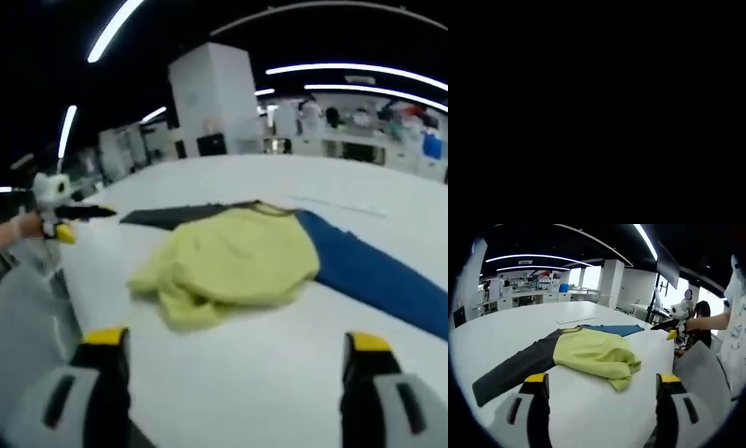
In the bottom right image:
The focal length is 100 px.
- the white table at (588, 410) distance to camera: 0.155 metres
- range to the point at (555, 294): 2.164 metres
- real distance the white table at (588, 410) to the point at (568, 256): 6.175 metres
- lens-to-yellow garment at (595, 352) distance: 0.326 metres
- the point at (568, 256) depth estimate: 4.051 metres
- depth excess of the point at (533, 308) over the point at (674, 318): 0.372 metres
